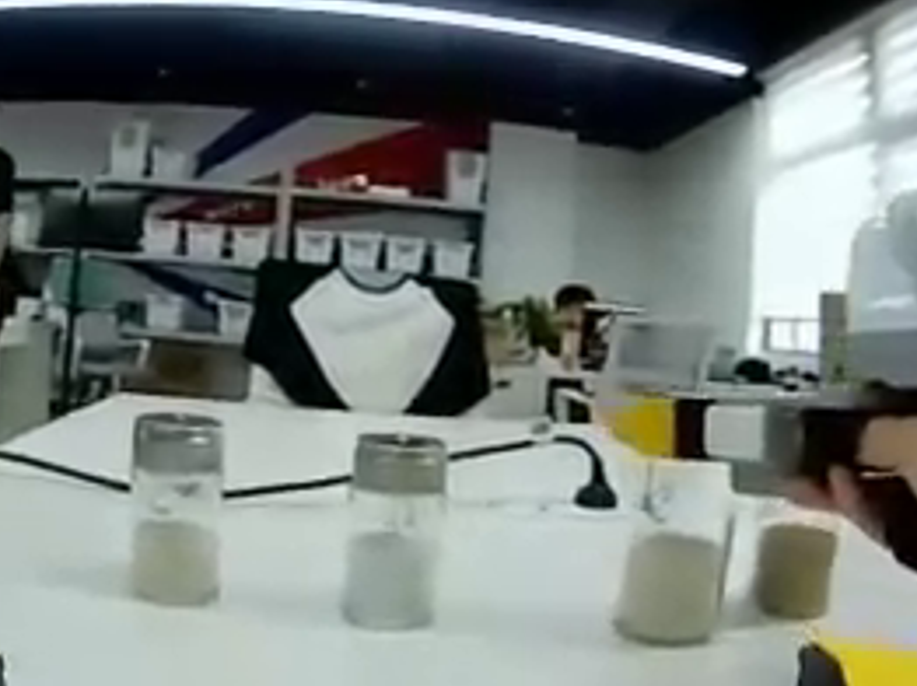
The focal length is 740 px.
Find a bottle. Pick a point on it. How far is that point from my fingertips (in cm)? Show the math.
Where the fingertips would meet: at (396, 619), depth ≈ 12.4 cm
Bottle: at (397, 467), depth ≈ 32.5 cm
Forward = object depth − fingertip depth = 32.5 − 12.4 = 20.1 cm
Right of the fingertips ≈ -0.4 cm
Down from the fingertips ≈ 0.8 cm
Distance = √(forward² + right² + down²) = √(20.1² + (-0.4)² + 0.8²) = 20.1 cm
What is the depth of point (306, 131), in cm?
505.4
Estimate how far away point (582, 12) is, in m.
3.711
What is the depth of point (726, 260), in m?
4.361
